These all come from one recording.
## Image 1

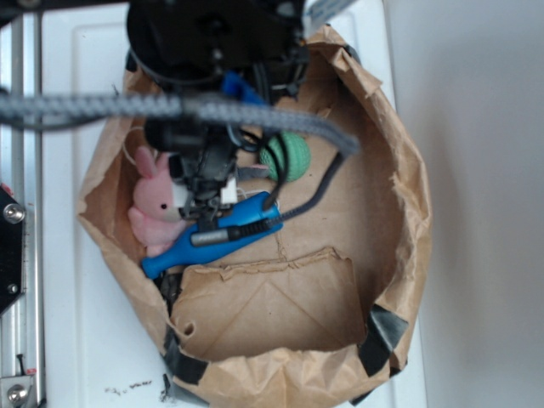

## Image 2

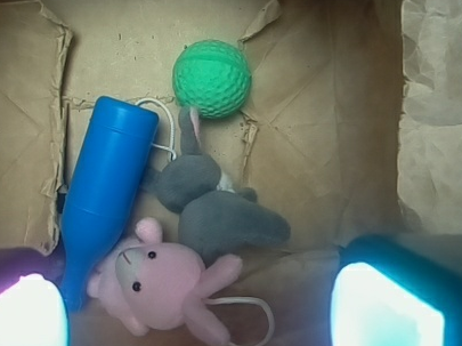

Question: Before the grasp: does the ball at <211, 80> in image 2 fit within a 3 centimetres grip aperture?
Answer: Nope.

